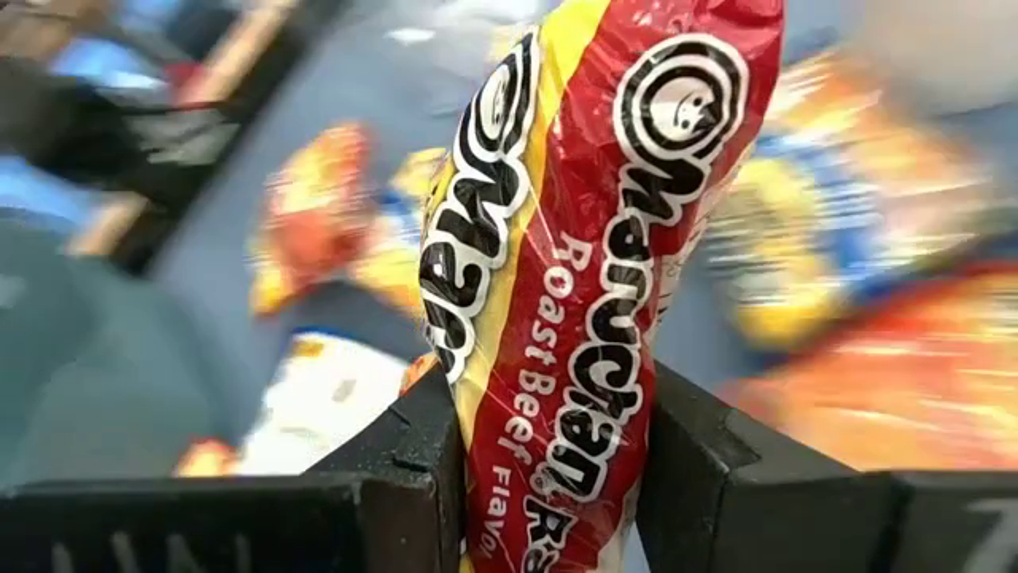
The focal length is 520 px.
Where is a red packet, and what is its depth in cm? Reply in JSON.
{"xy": [581, 239], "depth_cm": 6.6}
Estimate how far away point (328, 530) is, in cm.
3.5
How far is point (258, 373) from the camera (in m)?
0.373
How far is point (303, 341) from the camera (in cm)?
33.9
